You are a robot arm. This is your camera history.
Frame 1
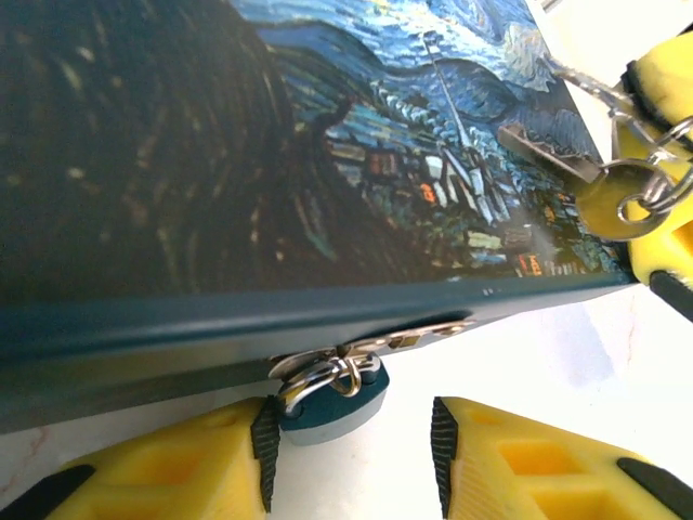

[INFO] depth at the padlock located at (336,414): 3.6 inches.
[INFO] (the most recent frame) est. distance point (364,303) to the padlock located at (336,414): 1.9 inches.
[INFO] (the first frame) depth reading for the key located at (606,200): 3.2 inches.
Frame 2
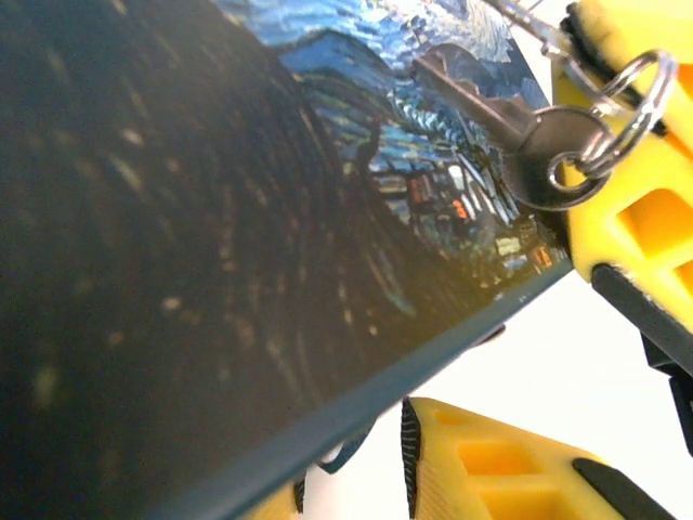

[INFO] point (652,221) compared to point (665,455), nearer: Point (652,221).
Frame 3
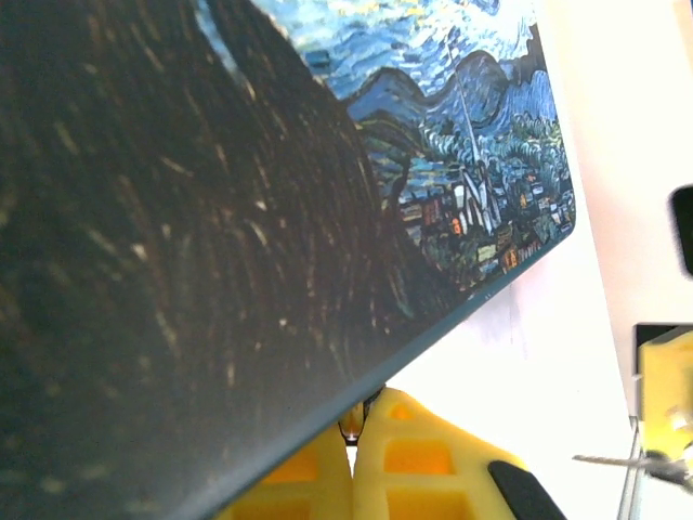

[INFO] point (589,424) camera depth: 15.2 inches.
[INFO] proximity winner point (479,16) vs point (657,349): Point (479,16).
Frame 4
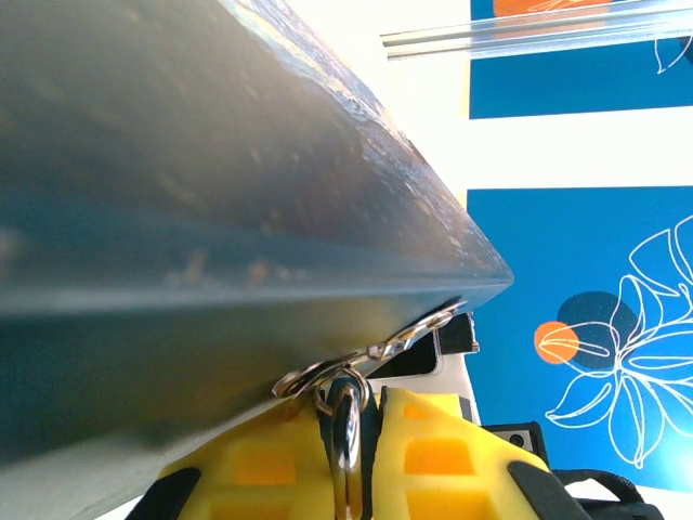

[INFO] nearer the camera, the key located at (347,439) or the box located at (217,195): The box.
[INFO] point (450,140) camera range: 26.9 inches.
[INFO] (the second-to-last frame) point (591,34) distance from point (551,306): 14.6 inches.
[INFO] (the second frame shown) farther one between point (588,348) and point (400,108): Point (588,348).
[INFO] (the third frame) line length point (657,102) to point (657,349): 18.9 inches.
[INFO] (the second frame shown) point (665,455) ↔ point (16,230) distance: 15.3 inches.
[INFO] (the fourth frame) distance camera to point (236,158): 2.1 inches.
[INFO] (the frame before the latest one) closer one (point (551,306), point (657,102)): Point (551,306).
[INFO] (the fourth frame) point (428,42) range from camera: 26.8 inches.
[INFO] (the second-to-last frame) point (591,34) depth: 20.0 inches.
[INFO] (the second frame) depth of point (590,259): 3.1 inches.
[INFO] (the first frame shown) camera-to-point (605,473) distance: 2.3 inches.
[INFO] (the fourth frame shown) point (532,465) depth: 2.5 inches.
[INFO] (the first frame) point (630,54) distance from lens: 20.1 inches.
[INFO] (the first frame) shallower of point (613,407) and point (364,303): Point (364,303).
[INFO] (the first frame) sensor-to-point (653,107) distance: 2.8 inches.
